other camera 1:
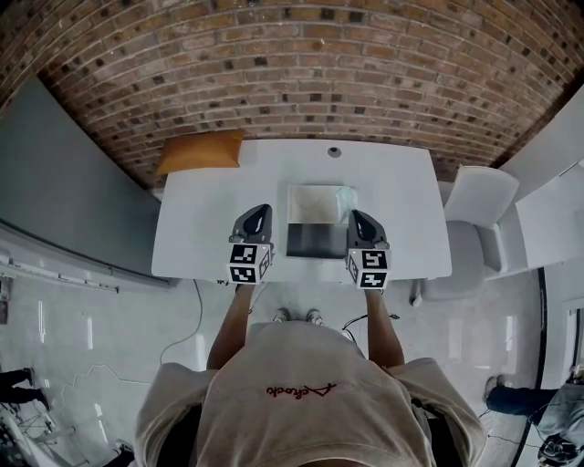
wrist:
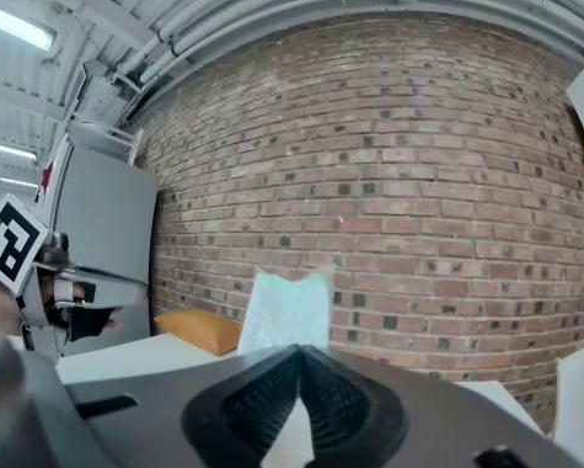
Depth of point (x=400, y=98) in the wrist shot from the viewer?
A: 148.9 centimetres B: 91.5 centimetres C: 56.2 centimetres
C
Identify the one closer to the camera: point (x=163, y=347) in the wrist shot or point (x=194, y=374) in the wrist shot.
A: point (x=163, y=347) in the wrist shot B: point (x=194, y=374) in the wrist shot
B
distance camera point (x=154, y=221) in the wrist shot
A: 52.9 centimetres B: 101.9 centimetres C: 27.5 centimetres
B
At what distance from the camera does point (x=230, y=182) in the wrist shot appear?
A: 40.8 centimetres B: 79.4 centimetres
B
